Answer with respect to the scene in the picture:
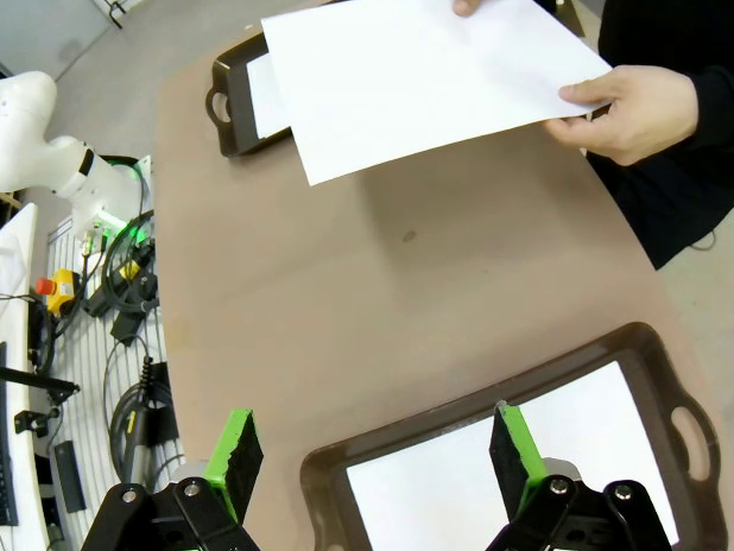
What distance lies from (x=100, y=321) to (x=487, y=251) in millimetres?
672

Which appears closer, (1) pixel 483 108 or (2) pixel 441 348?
(1) pixel 483 108

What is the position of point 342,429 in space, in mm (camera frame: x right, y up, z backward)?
(-23, -148, -399)

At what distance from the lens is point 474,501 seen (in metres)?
0.34

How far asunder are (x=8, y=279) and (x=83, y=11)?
3.08m

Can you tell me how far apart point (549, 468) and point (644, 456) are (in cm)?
30.5

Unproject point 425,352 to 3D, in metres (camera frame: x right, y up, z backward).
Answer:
(0.055, -0.071, -0.398)

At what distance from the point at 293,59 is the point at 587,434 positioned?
0.40 metres

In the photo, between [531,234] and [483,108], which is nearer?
[483,108]

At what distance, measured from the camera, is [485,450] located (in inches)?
13.90

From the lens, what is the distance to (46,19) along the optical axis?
7.386 ft

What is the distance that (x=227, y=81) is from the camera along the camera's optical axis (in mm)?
629

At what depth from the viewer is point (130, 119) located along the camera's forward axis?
1962 mm

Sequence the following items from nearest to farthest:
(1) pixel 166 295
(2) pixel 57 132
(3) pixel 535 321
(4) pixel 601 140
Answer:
(4) pixel 601 140 < (3) pixel 535 321 < (1) pixel 166 295 < (2) pixel 57 132

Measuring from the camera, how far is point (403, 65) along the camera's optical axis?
303 mm

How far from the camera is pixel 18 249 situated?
0.77 metres

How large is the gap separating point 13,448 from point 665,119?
105.7 centimetres

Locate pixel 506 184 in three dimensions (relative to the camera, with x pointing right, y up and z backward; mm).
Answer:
(142, 93, -420)

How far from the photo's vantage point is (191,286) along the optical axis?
1.672ft

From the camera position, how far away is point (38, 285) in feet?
2.28

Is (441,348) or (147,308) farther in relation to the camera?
(147,308)

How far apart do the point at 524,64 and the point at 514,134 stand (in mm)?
144

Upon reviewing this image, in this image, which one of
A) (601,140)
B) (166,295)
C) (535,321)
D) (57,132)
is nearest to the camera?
(601,140)
